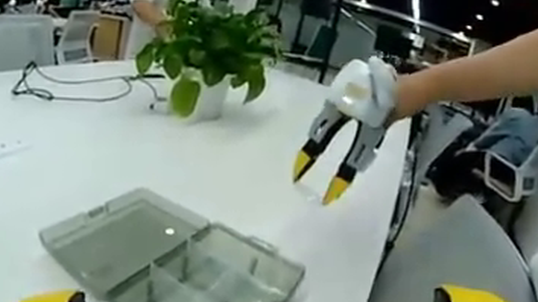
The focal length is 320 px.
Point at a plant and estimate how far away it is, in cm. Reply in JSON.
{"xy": [221, 44], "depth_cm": 68.7}
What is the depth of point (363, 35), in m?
5.025
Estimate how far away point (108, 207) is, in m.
0.351
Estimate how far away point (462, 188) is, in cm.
237.1
